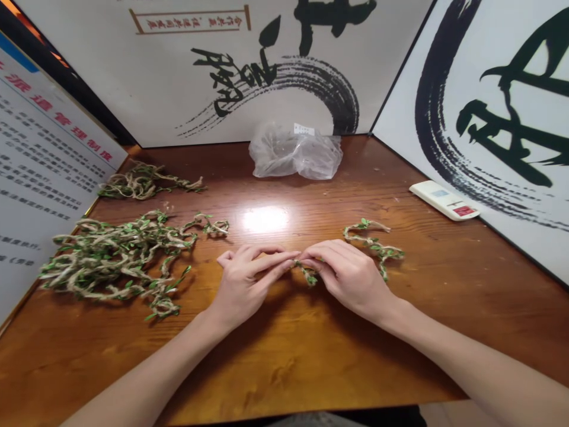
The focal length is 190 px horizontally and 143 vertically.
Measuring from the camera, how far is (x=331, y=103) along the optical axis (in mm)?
486

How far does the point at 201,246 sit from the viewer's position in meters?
0.320

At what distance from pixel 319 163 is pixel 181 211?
1.066 feet

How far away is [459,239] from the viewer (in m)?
0.339

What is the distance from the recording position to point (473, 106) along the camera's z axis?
32.7 cm

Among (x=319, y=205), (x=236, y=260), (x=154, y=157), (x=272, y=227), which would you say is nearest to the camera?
(x=236, y=260)

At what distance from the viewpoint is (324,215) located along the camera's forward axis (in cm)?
36.2

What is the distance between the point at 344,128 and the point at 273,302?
0.619 m

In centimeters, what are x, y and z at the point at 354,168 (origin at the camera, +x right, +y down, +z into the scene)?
(17.1, -14.8, 46.7)

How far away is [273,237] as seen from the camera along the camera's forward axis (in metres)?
0.330

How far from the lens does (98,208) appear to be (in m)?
0.385

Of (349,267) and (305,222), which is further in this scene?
(305,222)

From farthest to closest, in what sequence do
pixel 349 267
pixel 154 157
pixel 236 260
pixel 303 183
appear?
pixel 154 157 → pixel 303 183 → pixel 236 260 → pixel 349 267

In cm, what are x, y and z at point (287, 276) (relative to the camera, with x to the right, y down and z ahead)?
(0.4, 12.8, 28.7)

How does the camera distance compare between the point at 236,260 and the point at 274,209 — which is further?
the point at 274,209

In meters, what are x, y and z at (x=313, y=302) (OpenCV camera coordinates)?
(0.041, 0.165, 0.264)

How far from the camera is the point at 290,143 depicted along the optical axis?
0.411 m

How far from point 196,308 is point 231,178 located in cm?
34.3

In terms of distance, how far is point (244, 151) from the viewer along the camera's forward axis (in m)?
0.510

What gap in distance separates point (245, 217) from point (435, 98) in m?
0.488

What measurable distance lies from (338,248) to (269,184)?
262 millimetres

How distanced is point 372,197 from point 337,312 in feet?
0.939

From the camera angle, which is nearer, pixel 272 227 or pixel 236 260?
pixel 236 260
